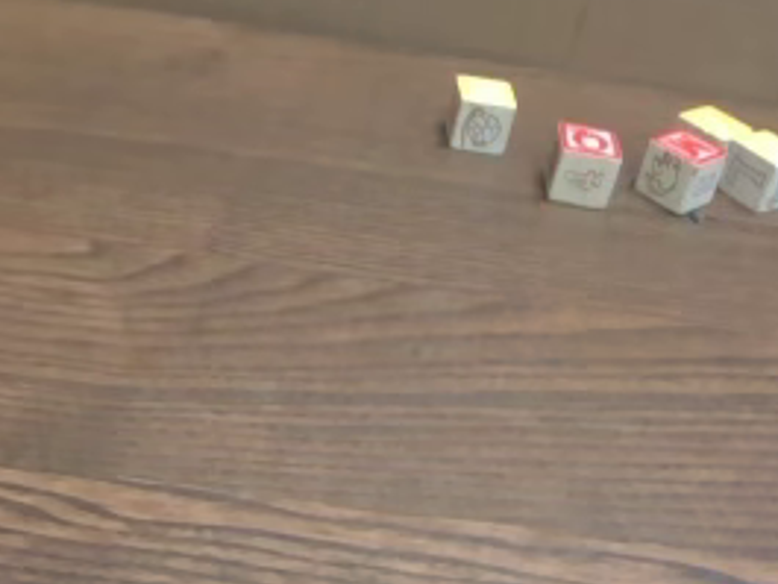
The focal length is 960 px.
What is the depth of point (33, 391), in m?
0.32
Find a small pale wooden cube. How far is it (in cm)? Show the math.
Pixel: (588, 157)
Edges: (578, 206), (593, 128)
Apparent span = sqrt((593 - 578)^2 + (206 - 128)^2) = 79 px
Actual span: about 3.9 cm
Distance from the camera = focal length * actual span / apparent span = 960 * 3.9 / 79 = 47.4 cm
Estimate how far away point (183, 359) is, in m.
0.34
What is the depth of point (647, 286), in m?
0.43
